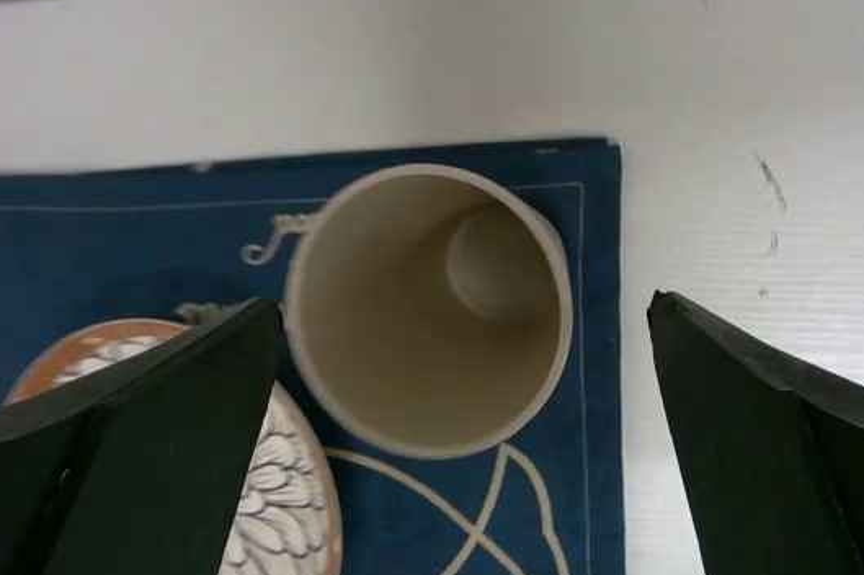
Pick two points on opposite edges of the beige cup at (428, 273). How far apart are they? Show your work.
Physical size ≈ 8.6 cm
Endpoints: (428, 165), (428, 456)
Size in the image = 456 - 165 = 291 px
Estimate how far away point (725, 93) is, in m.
0.291
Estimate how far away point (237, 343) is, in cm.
12.4
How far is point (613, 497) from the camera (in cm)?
30.8
